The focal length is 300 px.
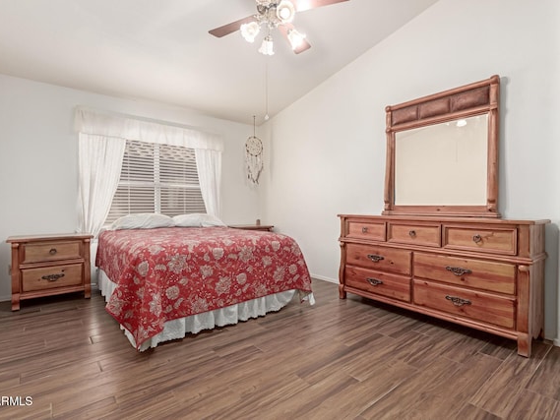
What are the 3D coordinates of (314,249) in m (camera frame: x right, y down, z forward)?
(0.50, 0.57, 4.31)

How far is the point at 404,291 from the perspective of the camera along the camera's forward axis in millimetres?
2709

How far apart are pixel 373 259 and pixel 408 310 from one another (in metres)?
0.58

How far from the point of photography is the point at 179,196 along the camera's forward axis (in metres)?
4.56

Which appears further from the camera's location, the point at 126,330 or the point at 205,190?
the point at 205,190

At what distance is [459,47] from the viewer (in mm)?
2767

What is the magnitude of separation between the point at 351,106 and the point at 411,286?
7.48 ft

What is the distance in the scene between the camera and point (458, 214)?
2671 mm

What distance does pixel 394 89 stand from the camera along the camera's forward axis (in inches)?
130

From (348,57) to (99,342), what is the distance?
12.7 feet

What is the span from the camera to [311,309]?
2975mm

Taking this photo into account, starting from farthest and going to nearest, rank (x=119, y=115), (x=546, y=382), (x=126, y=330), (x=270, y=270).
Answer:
(x=119, y=115) > (x=270, y=270) > (x=126, y=330) > (x=546, y=382)

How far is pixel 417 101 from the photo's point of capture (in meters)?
3.01

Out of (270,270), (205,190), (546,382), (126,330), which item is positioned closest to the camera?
(546,382)

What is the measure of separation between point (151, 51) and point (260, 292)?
2.70 m

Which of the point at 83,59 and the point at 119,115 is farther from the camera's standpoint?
the point at 119,115

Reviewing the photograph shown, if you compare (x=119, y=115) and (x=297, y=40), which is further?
(x=119, y=115)

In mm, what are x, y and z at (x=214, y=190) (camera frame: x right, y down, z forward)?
(-1078, -320, 4811)

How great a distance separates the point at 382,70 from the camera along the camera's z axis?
11.2 feet

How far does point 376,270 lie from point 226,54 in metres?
2.83

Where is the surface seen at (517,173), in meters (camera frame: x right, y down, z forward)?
(1.93, -0.30, 2.43)

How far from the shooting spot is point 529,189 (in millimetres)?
2371

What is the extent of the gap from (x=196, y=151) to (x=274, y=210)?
1593 mm
